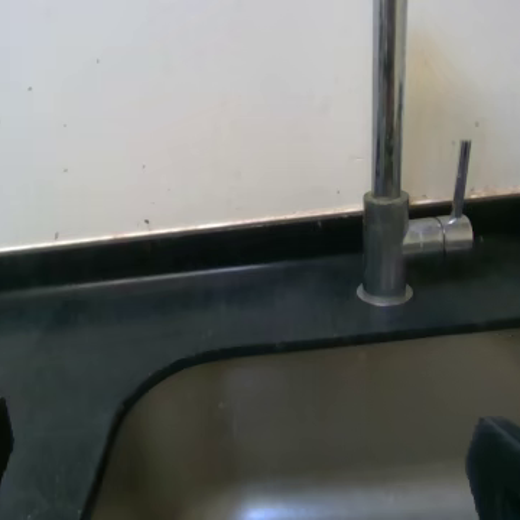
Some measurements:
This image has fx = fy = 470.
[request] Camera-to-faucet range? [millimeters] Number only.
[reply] 374
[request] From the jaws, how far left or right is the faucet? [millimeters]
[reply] right: 123
